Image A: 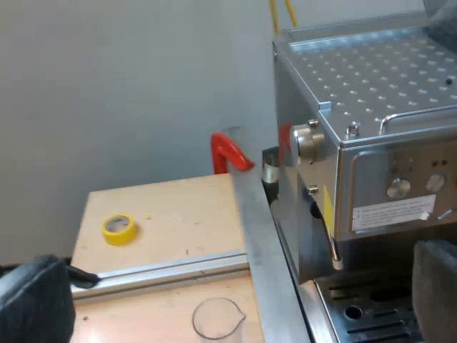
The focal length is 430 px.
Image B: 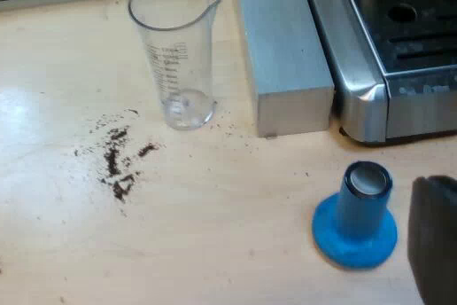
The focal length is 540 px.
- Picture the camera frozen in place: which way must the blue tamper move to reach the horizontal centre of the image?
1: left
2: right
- 1
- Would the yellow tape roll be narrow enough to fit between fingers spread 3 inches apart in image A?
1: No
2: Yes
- 2
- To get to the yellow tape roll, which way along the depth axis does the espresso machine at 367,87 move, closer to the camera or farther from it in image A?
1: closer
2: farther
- 2
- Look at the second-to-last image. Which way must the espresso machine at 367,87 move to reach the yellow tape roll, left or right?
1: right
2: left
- 2
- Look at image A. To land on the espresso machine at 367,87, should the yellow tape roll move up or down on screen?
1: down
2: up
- 2
